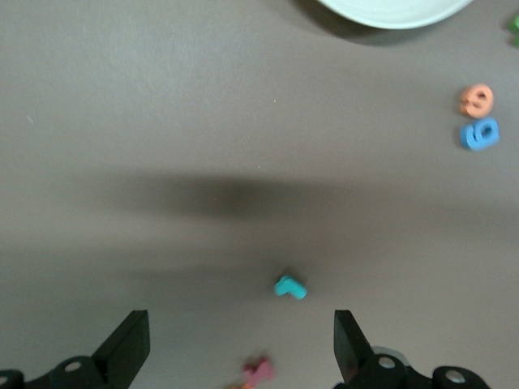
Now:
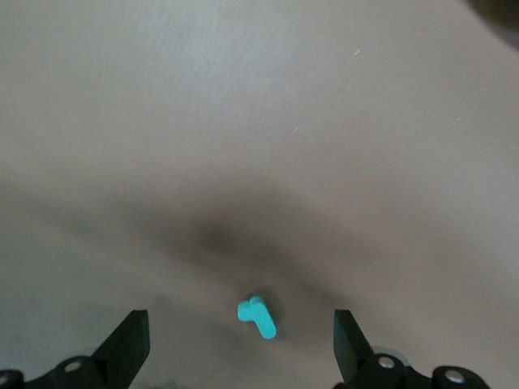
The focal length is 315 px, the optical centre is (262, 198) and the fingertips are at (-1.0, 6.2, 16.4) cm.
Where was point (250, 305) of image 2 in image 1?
[284, 283]
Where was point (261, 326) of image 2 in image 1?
[296, 292]
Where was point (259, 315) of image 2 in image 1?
[292, 287]
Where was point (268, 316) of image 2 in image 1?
[299, 285]
